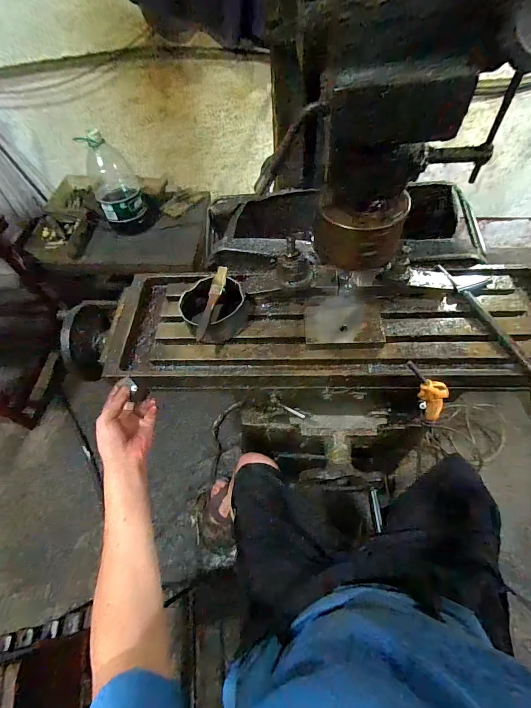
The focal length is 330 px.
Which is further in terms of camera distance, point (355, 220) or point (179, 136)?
point (179, 136)

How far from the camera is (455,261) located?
65.0 cm

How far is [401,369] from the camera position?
1.786 ft

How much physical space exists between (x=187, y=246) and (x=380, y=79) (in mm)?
1461

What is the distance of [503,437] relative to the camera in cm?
129.8

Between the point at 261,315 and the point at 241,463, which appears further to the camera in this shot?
the point at 241,463

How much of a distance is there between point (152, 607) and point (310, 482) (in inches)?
14.35

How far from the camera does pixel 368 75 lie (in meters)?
0.290

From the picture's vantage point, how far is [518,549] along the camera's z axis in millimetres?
1214

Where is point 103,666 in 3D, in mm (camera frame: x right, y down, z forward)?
(-153, 294, 313)

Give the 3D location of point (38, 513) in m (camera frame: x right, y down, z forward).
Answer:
(-0.884, 0.621, 1.295)

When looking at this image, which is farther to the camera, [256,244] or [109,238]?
[109,238]

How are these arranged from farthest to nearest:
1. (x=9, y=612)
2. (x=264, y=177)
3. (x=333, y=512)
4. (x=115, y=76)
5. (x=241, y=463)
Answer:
(x=115, y=76)
(x=9, y=612)
(x=241, y=463)
(x=333, y=512)
(x=264, y=177)

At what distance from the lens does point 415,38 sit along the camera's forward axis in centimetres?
26.8

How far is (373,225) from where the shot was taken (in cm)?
45.1

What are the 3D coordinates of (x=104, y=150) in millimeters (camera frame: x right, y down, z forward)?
(-592, -747, 1222)

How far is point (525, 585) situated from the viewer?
116.7 centimetres

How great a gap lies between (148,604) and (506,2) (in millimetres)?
613

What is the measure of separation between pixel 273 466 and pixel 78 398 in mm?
1188

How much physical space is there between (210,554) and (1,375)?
46.84 inches

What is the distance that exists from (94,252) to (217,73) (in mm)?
876

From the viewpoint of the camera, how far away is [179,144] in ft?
4.971

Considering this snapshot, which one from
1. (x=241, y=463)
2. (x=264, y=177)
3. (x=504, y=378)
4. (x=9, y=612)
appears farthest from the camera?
(x=9, y=612)
